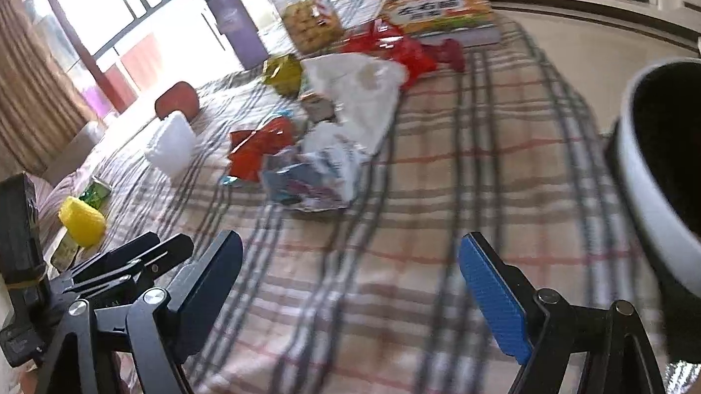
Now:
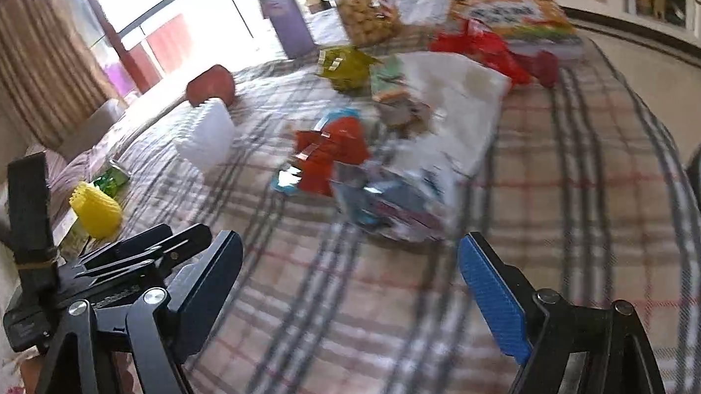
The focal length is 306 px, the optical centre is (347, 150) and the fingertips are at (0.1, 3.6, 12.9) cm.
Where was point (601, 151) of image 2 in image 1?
[495, 123]
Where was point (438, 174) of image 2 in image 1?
[332, 153]
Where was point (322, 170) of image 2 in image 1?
[252, 162]
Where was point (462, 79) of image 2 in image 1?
[356, 74]
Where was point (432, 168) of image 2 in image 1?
[326, 149]
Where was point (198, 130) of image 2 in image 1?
[163, 140]
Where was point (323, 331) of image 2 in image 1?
[255, 291]
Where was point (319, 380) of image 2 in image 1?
[251, 332]
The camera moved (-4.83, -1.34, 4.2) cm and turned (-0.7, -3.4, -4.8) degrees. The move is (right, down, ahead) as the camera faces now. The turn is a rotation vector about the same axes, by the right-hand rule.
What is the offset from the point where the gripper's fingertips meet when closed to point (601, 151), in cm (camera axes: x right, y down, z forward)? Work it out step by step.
Same point in image 1: (495, 123)
Lens distortion: too large to triangulate
Depth by eye ~ 14.8 cm
Right of the camera ~ 16.6 cm
Down from the camera ~ 0.1 cm
Offset = (right, down, depth) - fingertips = (16.6, 0.1, 14.8) - (0.1, 3.6, 12.9) = (16.5, -3.5, 1.9) cm
Between the fingers? no
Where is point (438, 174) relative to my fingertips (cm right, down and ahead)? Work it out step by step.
Same point in image 1: (332, 153)
Lens distortion: small
Corrected for the turn = (332, 153) rotated by (0.7, 3.4, 4.8) degrees = (350, 149)
Parallax in x = 350 - 438 = -88 px
Pixels from centre = 350 - 347 = 3 px
Depth = (focal length * move right - pixels from centre * move ahead) / parallax = (306 * (-4.83) - 3 * 4.2) / (-88) = (-1477.98 - 12.6) / (-88) = -1490.58 / (-88) = 16.9 cm
Right of the camera ~ 5.2 cm
Down from the camera ~ 1.4 cm
Offset = (right, down, depth) - fingertips = (5.2, 1.4, 16.9) - (0.1, 3.6, 12.9) = (5.1, -2.2, 4.0) cm
Between the fingers? no
